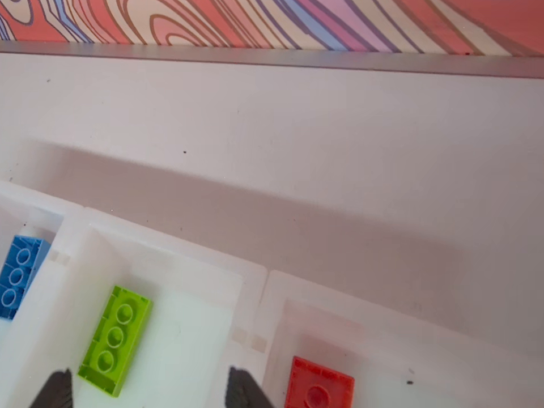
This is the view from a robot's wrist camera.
The image puts the surface at 25,229 at a depth of 30.5 centimeters.
Between the surface at 114,349 and the surface at 111,33, the more distant from the lens is the surface at 111,33.
The surface at 440,213 sits 30.9 centimeters from the camera.
In this image, the depth of the surface at 426,181 is roughly 31.9 centimeters.
Measured from the camera, the surface at 525,74 is 36.5 centimeters away.
Judging by eye, the surface at 79,214 is 22.6 centimeters from the camera.
